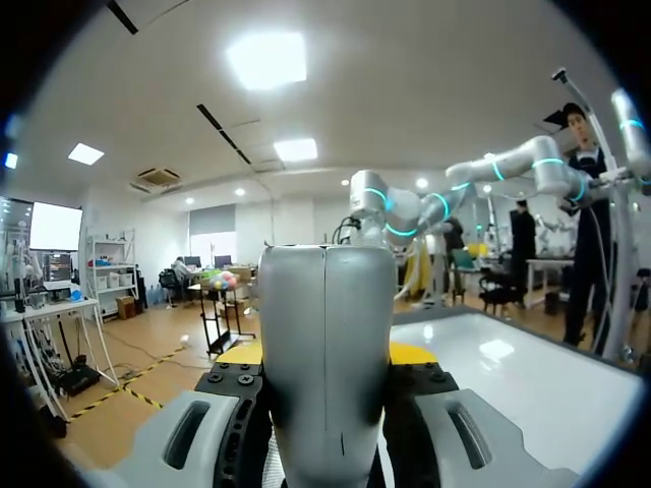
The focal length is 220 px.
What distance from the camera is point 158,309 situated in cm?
333.5

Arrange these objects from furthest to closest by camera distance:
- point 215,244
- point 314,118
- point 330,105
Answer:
point 215,244 > point 314,118 > point 330,105

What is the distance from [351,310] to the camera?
0.071m

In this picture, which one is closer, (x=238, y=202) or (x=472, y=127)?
(x=472, y=127)

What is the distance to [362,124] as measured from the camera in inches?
97.05

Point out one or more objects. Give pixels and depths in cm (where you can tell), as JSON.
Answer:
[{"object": "inspection probe", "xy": [326, 295], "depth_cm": 7.1}, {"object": "whiteboard", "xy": [529, 377]}]

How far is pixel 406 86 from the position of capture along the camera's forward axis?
1.655m

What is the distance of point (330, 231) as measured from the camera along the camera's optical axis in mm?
5084

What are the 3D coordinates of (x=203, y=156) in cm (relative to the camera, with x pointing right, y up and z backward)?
(-196.3, 148.4, -268.9)

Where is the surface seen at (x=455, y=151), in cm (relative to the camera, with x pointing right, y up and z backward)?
(220.5, 176.3, -305.4)

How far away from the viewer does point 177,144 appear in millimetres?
2153

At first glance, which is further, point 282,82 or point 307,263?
point 282,82

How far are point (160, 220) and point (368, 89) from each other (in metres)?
5.099

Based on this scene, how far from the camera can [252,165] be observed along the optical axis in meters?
3.409

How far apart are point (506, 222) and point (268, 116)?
17.472ft

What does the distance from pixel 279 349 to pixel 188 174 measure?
4291 millimetres

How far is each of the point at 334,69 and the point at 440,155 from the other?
2.644m

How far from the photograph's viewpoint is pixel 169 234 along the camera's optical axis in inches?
167.27
